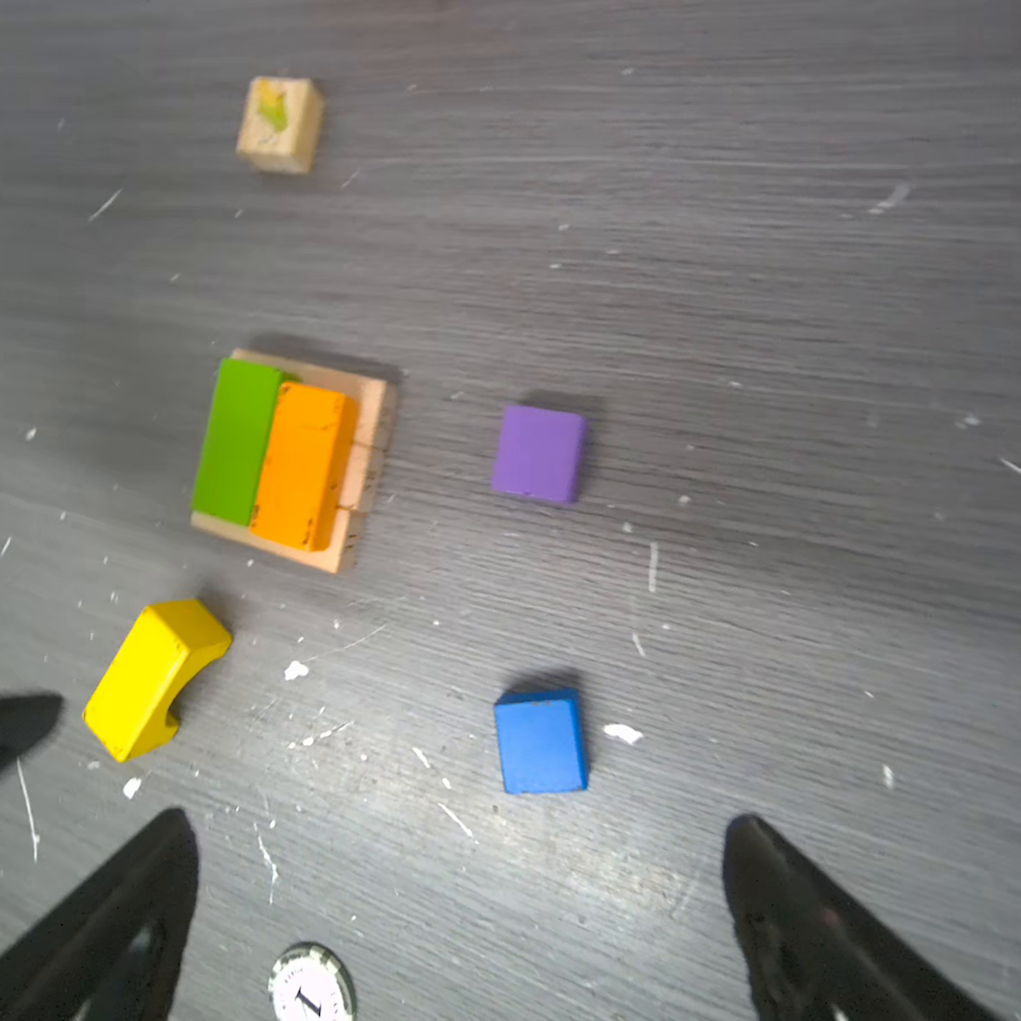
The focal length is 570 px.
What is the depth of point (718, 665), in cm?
19.9
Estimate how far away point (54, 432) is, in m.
0.297
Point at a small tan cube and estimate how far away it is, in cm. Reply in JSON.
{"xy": [282, 124], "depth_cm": 24.5}
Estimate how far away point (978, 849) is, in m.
0.174
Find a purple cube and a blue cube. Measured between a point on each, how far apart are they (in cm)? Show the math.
Purple cube: at (537, 452), depth ≈ 20.6 cm
Blue cube: at (541, 743), depth ≈ 20.1 cm
Gap in the image plane ≈ 9.6 cm
Depth gap = 20.6 - 20.1 = 0.5 cm
Total distance = √(gap in the image plane² + depth gap²) = √(9.6² + 0.5²) = 9.6 cm
